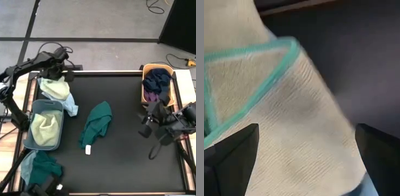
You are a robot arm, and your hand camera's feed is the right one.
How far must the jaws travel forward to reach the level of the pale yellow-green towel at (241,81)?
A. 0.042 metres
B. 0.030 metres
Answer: B.
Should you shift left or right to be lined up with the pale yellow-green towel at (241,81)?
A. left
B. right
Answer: A.
